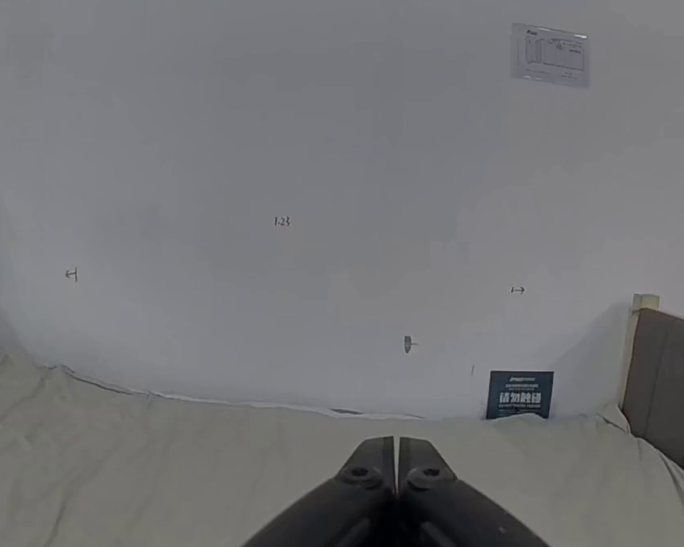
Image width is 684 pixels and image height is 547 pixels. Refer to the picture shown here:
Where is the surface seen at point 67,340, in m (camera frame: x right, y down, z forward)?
(-0.842, 0.211, 1.252)

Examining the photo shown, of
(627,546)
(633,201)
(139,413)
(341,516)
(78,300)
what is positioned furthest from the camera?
(78,300)

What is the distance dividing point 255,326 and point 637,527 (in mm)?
967

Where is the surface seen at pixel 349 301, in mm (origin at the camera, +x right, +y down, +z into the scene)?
(19, 71, 1161)

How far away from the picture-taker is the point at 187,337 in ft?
3.96

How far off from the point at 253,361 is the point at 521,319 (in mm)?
709

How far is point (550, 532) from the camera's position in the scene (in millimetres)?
588

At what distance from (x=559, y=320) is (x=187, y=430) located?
947 millimetres

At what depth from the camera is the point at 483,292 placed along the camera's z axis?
1.13 metres

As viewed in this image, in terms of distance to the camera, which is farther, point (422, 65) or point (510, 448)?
point (422, 65)

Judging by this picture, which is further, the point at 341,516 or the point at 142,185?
the point at 142,185

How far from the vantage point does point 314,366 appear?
3.877ft

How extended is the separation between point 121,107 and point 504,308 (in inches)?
47.17

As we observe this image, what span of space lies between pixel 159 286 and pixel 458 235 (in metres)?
0.81

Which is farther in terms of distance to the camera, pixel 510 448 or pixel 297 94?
pixel 297 94

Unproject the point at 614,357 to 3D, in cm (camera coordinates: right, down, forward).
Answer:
(74.5, 24.4, 110.5)

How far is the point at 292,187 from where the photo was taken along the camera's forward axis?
1151mm

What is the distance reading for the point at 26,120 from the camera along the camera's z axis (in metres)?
1.22

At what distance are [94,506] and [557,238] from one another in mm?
1163

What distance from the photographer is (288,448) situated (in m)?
0.91

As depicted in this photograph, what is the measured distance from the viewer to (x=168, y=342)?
1.22 metres

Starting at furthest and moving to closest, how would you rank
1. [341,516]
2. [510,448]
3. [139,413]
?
[139,413]
[510,448]
[341,516]

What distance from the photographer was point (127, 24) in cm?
115.5
